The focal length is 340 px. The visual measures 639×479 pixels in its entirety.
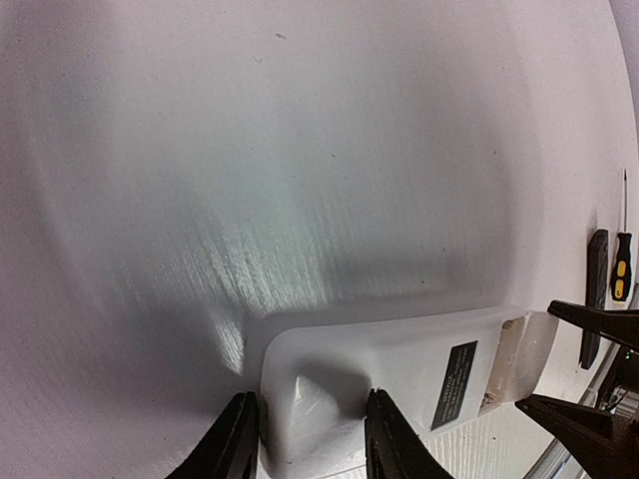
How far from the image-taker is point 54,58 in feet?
0.199

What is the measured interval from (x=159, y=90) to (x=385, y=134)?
0.235ft

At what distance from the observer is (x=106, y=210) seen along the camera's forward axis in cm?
7.3

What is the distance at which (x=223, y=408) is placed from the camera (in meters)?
0.092

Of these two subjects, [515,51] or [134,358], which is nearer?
[134,358]

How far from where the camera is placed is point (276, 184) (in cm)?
9.3

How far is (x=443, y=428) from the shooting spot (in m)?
0.116

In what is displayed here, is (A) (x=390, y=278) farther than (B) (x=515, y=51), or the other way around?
(B) (x=515, y=51)

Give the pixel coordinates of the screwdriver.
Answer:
(621, 264)

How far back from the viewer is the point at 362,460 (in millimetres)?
96

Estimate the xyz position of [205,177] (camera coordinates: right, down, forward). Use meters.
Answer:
(-0.027, -0.014, 0.084)

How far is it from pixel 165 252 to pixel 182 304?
1.5 cm

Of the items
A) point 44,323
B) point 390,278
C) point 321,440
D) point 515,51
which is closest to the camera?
point 44,323

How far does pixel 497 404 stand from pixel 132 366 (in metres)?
0.154

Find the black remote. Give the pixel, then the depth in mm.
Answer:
(596,290), 227 mm

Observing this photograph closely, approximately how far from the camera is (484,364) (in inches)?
4.83

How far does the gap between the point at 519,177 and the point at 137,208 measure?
170 millimetres

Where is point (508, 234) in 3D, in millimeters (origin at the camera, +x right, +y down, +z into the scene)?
(100, 0, 151)

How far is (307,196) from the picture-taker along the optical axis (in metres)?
0.098
